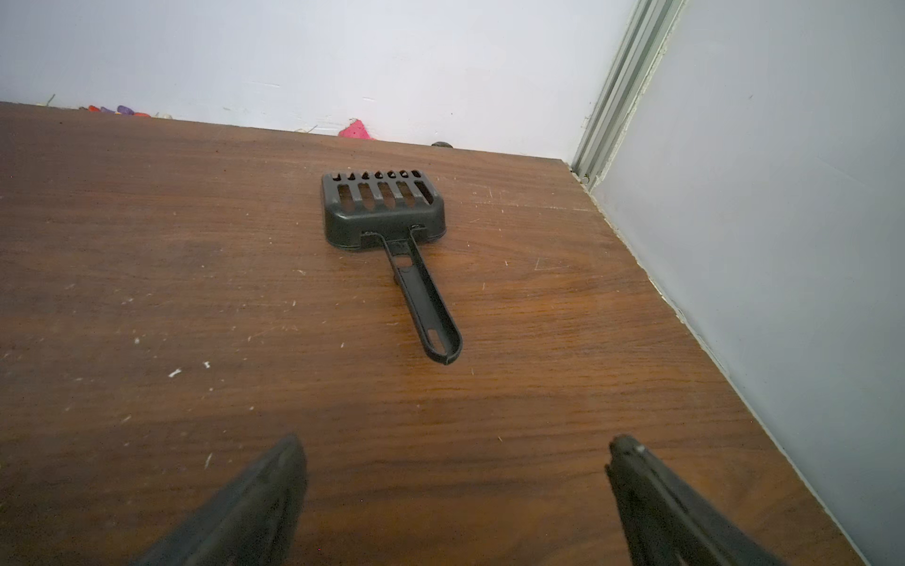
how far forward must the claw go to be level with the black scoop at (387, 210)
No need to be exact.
0.18 m

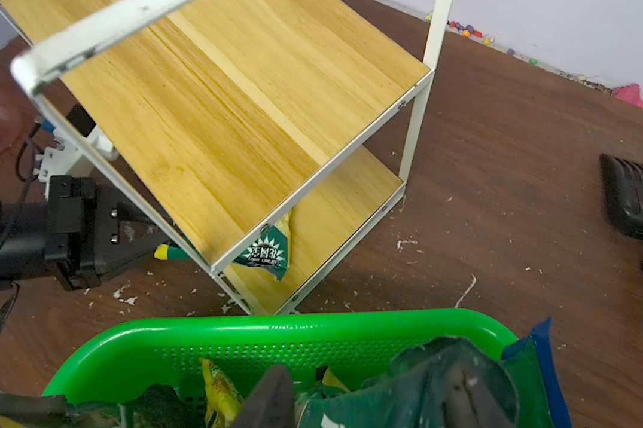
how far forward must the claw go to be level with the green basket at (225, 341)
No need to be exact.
0.16 m

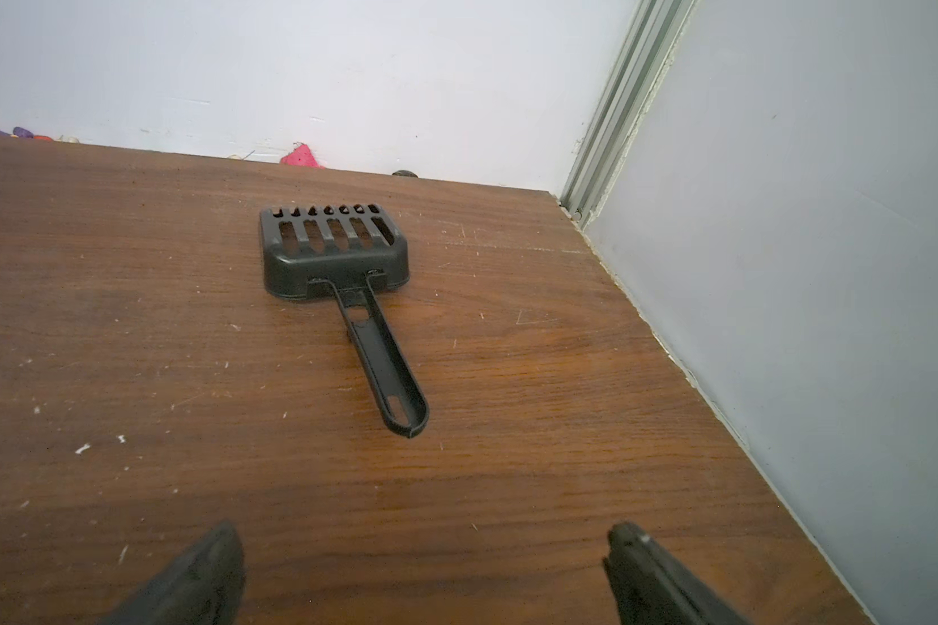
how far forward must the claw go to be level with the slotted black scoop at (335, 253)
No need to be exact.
0.18 m

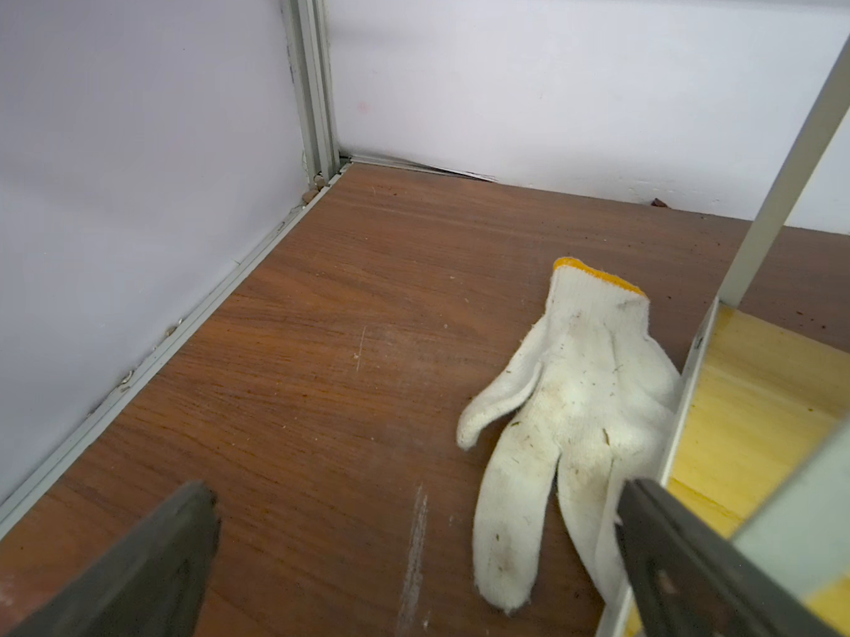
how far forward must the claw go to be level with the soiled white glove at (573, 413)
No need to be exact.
0.10 m

